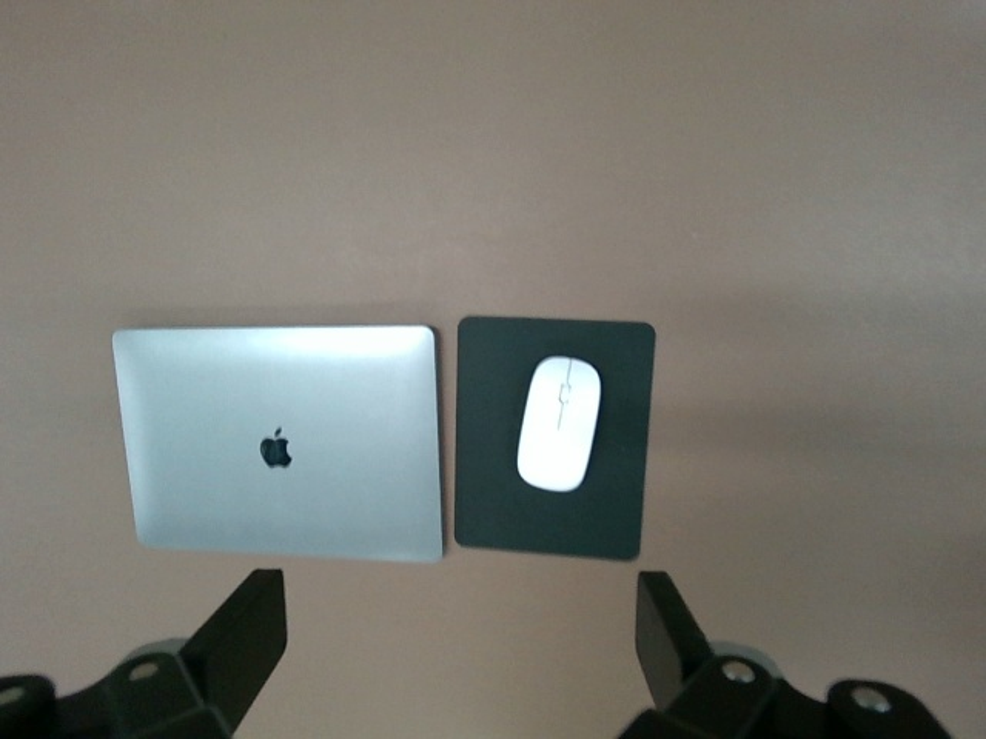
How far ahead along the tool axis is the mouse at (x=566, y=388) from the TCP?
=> 32 cm.
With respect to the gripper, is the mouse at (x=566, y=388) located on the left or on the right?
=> Right.
